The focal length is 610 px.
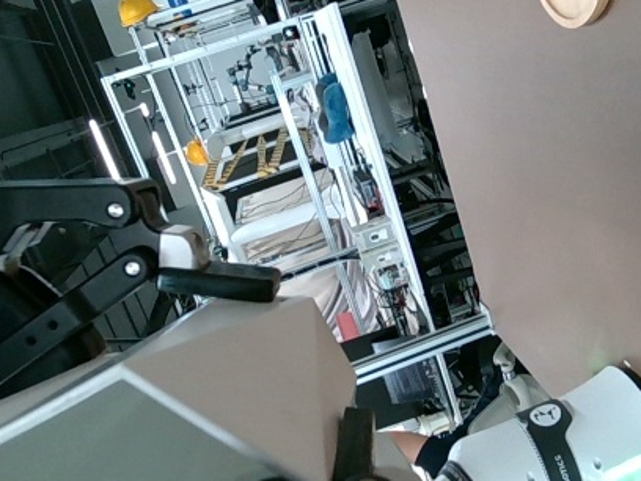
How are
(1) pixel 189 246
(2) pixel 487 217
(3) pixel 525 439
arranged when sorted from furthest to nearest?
(2) pixel 487 217, (3) pixel 525 439, (1) pixel 189 246

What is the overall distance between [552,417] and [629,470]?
97 millimetres

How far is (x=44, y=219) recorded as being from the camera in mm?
233

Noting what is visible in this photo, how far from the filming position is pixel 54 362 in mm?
230

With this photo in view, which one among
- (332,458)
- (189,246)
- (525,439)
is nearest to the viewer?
(332,458)

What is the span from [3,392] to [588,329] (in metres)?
0.764

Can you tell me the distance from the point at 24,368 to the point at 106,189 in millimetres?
71

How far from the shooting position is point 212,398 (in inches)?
5.61

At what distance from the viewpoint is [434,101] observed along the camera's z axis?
3.993 ft

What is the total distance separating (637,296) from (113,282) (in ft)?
1.939

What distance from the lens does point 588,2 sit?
1.670 feet

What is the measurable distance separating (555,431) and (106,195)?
2.049ft

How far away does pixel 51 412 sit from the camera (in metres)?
0.146

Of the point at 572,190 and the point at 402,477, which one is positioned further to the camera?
the point at 572,190

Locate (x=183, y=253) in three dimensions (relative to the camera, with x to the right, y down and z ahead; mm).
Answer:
(-49, 5, 222)

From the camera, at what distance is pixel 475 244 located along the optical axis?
4.238 ft

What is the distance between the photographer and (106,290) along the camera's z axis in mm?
228

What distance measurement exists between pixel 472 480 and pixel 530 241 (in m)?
0.390

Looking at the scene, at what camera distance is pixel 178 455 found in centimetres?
14.1

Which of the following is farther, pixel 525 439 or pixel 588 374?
pixel 588 374

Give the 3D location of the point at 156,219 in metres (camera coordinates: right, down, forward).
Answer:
(-0.060, -0.008, 0.232)

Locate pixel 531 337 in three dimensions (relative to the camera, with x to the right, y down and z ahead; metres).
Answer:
(0.393, 0.180, 1.107)

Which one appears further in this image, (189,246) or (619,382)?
(619,382)
